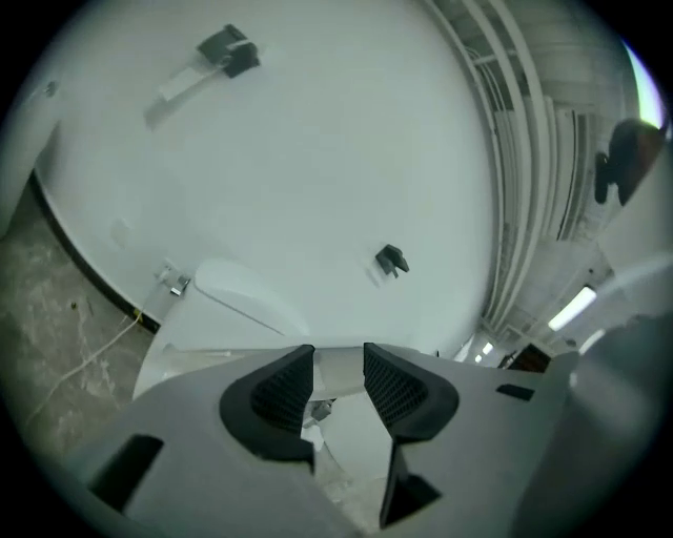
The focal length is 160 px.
- true distance point x=233, y=223 to point x=274, y=151 (centimetres): 28.0
- true distance point x=290, y=143 to point x=208, y=293 (centimetres): 51.9
- true distance point x=211, y=140 to point x=433, y=308 (centimetres): 185.9
